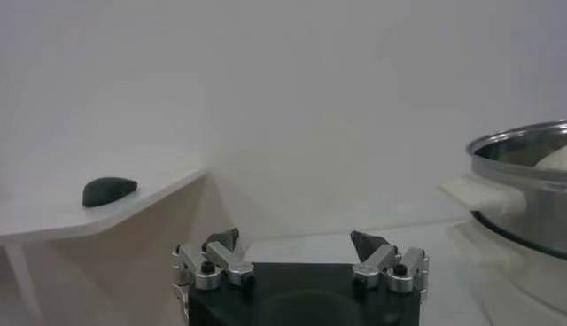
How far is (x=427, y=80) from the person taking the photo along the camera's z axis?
59.1 centimetres

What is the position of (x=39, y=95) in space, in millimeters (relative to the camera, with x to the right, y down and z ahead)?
(-618, -173, 725)

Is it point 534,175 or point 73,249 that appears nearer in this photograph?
point 534,175

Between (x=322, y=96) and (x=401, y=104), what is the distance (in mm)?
168

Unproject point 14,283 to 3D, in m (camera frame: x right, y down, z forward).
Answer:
(-0.687, 0.301, 0.735)

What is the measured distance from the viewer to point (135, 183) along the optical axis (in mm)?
561

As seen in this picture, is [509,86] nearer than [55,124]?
Yes

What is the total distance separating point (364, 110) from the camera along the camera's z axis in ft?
2.044

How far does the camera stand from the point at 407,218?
658mm

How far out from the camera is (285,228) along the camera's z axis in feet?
2.338

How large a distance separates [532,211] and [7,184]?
1129mm

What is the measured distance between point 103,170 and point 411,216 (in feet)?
2.523

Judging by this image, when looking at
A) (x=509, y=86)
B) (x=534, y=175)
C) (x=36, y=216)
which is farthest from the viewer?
(x=509, y=86)

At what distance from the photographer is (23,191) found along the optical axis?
801mm

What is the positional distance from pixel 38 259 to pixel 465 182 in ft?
3.637

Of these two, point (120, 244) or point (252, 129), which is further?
point (120, 244)

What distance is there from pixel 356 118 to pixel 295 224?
0.287m

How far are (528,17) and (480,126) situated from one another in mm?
210

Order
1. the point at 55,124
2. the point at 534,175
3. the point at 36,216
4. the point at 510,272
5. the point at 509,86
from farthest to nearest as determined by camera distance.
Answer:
the point at 55,124 → the point at 509,86 → the point at 36,216 → the point at 510,272 → the point at 534,175

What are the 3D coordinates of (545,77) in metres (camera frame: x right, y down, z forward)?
(0.498, -0.166, 0.552)

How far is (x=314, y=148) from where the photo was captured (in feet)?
2.156

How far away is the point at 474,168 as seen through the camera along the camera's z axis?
32.4 centimetres

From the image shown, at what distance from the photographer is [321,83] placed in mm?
623
